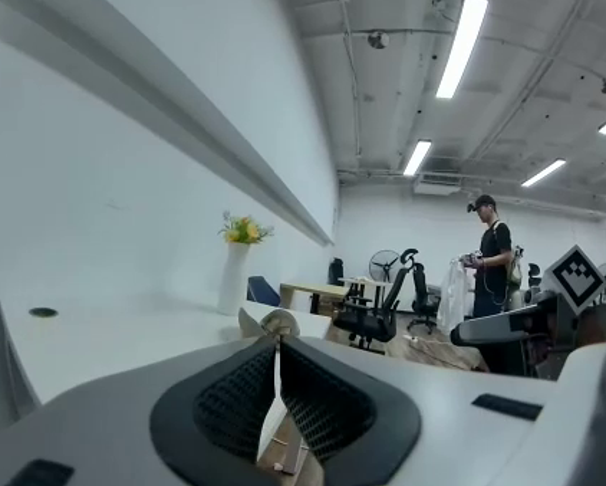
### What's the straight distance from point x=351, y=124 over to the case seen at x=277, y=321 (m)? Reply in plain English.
Somewhere around 3.71 meters.

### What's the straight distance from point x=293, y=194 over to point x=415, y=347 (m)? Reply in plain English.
Somewhere around 2.70 meters.

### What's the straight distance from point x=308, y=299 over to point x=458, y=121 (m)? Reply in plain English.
Somewhere around 4.03 meters.

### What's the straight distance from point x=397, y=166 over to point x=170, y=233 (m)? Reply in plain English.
Somewhere around 5.20 meters.

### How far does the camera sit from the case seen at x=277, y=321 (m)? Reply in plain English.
The camera is 0.56 meters from the case seen at x=277, y=321.

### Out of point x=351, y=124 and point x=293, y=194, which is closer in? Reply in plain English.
It's point x=293, y=194.

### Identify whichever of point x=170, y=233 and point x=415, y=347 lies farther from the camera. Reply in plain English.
It's point x=415, y=347.

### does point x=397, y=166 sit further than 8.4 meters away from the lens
No

